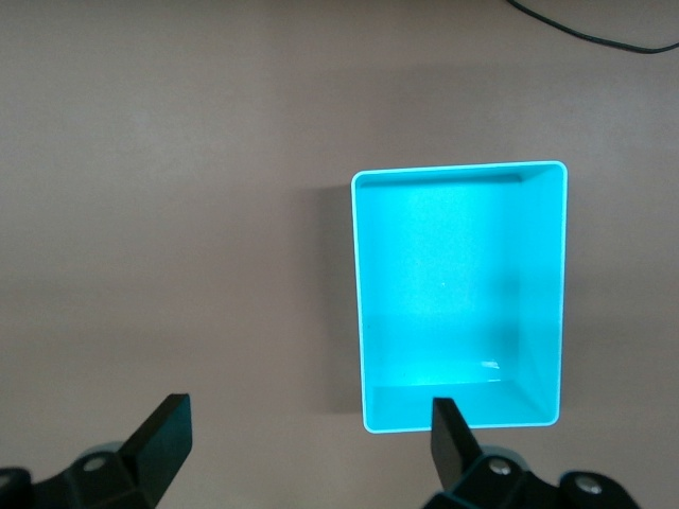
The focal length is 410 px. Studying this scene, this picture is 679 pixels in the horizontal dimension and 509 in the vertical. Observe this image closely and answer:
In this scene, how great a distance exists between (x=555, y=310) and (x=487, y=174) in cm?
19.1

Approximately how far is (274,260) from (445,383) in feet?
1.007

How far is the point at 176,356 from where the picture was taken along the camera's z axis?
0.606 meters

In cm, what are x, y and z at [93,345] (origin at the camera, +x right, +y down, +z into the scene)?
(-36.9, 13.2, 60.5)

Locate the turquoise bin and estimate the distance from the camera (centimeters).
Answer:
(458, 286), 57.9 centimeters

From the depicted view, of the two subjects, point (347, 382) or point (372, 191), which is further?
point (347, 382)

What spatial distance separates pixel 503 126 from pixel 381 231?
214 mm

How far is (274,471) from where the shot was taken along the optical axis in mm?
632

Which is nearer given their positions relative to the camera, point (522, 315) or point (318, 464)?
point (522, 315)

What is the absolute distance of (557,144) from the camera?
1.794ft

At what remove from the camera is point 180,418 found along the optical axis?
142mm

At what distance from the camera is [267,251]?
0.578m

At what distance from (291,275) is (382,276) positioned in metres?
0.129

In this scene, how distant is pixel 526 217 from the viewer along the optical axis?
0.545m

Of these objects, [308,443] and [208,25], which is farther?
[308,443]

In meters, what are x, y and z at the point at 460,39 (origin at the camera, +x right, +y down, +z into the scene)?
(0.154, -0.281, 0.529)

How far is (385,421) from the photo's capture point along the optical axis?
1.711 ft

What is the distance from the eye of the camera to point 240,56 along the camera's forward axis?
0.538m
